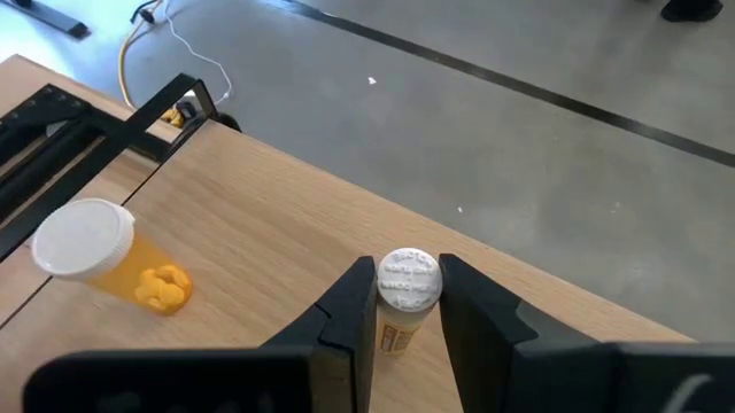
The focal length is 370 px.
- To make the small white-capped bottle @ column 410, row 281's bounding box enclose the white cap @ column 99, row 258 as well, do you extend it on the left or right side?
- left
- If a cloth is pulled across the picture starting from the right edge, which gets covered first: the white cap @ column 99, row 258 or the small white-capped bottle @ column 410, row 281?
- the small white-capped bottle
